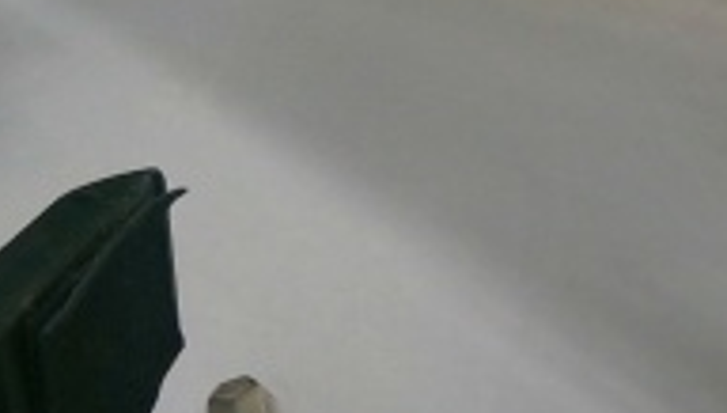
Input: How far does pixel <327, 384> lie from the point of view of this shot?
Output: about 6.8 inches
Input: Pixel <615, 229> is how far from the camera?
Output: about 7.4 inches
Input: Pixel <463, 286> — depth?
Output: about 7.3 inches
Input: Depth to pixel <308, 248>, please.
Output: about 8.2 inches
